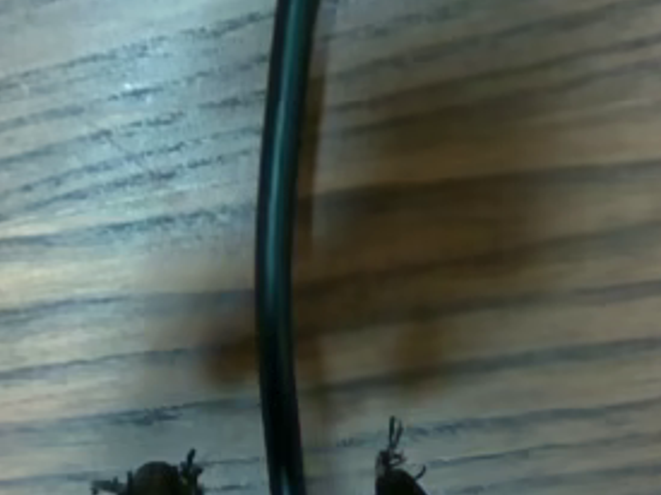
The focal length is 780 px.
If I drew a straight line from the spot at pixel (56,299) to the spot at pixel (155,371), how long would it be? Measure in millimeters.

roughly 18 mm

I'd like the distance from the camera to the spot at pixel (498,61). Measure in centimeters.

Somewhere near 10.4 cm.

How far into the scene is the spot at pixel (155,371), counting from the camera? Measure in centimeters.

Looks like 11.3 cm.

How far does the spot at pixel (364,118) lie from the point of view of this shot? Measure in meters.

Looks like 0.106 m.

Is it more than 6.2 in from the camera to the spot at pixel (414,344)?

No.

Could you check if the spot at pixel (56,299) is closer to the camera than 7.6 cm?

No.

